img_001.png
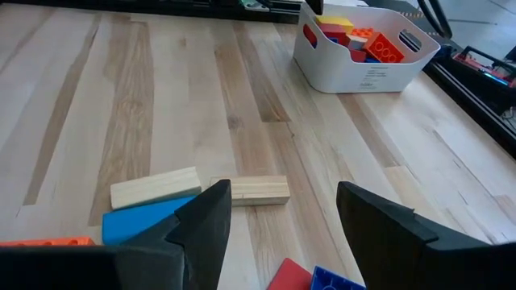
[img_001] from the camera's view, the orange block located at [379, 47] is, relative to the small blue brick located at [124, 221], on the right.
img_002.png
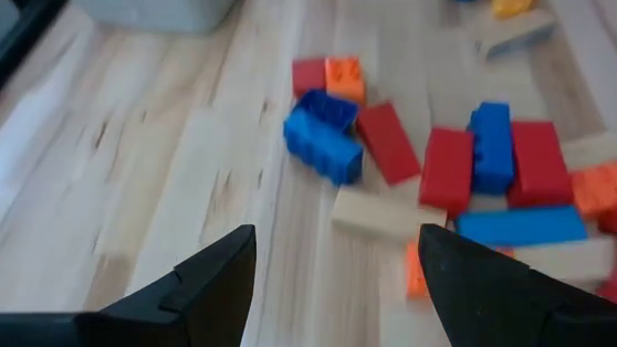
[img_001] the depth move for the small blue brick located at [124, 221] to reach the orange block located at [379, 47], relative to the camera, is farther
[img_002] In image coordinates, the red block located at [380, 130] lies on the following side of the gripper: right.
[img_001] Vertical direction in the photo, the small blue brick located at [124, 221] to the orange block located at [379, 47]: up.
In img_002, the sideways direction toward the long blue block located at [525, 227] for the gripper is right.
